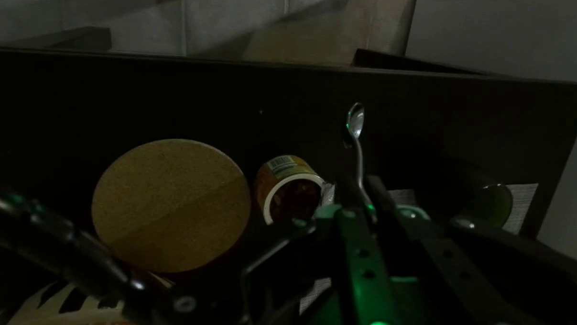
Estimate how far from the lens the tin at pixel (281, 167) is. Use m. 0.421 metres
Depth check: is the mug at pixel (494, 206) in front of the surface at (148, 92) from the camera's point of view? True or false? False
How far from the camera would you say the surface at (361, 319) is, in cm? 7.2 centimetres
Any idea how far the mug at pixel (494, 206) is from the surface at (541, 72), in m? 0.520 metres
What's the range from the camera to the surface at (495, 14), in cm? 89.2 centimetres
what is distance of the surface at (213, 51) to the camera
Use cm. 107.9 centimetres
